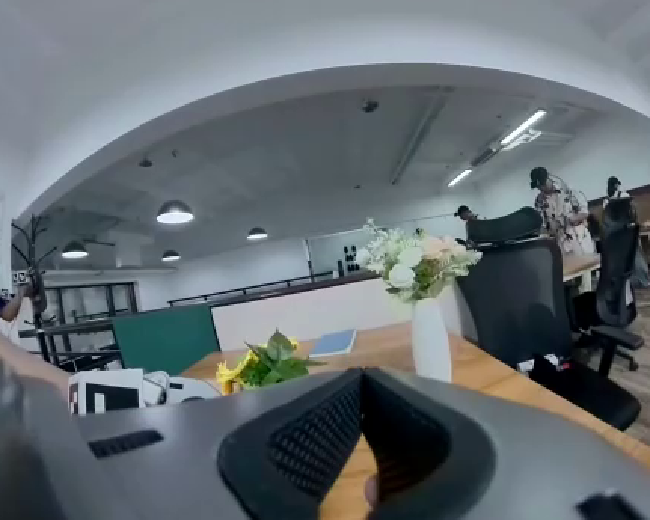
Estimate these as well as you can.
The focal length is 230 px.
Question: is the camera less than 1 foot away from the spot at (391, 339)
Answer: No

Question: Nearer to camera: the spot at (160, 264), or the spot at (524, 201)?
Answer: The spot at (524, 201) is closest.

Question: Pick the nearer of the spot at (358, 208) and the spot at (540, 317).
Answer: The spot at (540, 317) sits closer.

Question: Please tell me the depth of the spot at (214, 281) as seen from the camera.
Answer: The depth is 19.8 feet.

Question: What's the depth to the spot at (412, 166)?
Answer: Looks like 17.3 feet.

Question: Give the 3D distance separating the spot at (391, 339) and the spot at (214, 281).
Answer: ~20.3 feet

